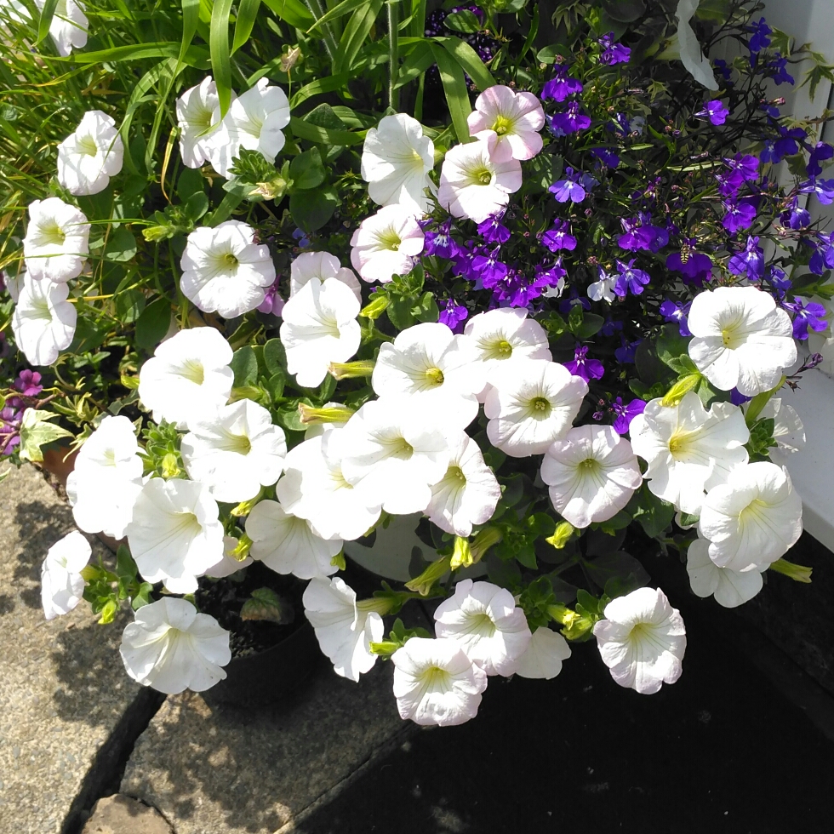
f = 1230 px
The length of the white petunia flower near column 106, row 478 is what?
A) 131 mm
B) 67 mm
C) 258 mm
B)
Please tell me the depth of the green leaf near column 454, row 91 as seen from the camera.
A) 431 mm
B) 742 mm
B)
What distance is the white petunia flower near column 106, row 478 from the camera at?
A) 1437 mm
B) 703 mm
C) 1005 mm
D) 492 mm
B)
